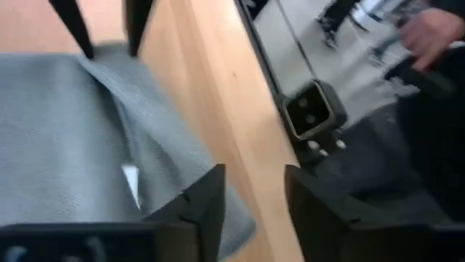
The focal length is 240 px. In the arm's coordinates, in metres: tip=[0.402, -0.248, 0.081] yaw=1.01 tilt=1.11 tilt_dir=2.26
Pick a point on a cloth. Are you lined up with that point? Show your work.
Cloth: pixel (91, 120)
Where the gripper would land if lowered straight down: (199, 213)
Gap right in the picture ≈ -0.077 m
Gap up in the picture ≈ 0.037 m
Picture right, in the arm's axes = (cos(yaw), sin(yaw)) = (cos(1.01), sin(1.01)) = (0.532, 0.847)
Picture up, in the arm's axes = (-sin(yaw), cos(yaw)) = (-0.847, 0.532)
Move = gap right × picture right + gap up × picture up = -0.077 × (0.532, 0.847) + 0.037 × (-0.847, 0.532) = (-0.072, -0.046) m
Target = tip + move = (0.402, -0.248) + (-0.072, -0.046) = (0.330, -0.294) m
Length of the move = √((-0.072)² + (-0.046)²) = 0.085 m
Lined up (within 0.02 m)? 0.085 ≥ 0.02, so no
